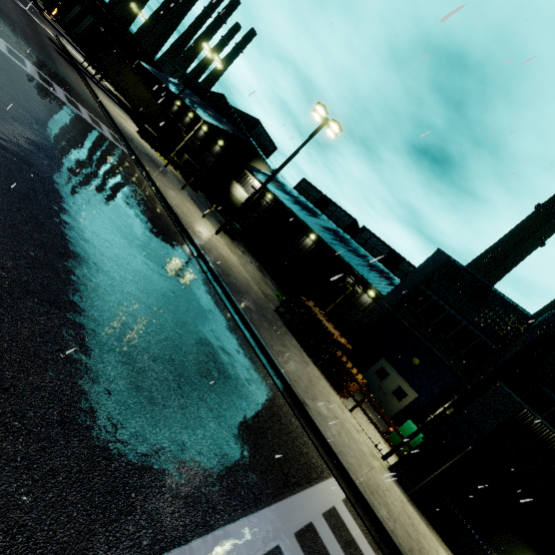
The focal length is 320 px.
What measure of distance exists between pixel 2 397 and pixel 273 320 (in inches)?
483

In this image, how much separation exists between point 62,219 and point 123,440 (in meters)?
5.43

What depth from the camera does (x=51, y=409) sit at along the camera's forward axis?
3.51m

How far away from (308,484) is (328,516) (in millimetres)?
684

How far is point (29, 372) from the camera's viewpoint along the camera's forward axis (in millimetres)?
3641

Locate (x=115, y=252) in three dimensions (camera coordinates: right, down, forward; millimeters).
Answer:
(-4102, -633, 7928)

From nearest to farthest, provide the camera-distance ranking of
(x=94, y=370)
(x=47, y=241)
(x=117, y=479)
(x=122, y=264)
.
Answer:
(x=117, y=479), (x=94, y=370), (x=47, y=241), (x=122, y=264)

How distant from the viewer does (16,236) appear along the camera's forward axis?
5.35m

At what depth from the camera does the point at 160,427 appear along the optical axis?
464cm

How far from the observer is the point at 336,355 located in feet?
48.4

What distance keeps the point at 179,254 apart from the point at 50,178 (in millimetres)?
4835

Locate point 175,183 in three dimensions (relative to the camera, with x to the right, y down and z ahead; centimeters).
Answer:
(-781, -712, 2431)

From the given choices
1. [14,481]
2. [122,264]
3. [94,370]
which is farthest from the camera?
[122,264]

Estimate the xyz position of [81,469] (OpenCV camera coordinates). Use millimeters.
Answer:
(-2123, 2078, 3269)

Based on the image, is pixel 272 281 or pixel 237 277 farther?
pixel 272 281

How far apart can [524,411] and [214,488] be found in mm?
11152

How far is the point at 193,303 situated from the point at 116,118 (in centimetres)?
2338

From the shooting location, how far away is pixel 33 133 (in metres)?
9.63

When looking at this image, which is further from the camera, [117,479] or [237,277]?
[237,277]

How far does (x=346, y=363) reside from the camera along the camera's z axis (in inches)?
590

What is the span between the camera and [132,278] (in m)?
7.56

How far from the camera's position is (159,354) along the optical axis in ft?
19.9

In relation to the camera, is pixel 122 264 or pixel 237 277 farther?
pixel 237 277
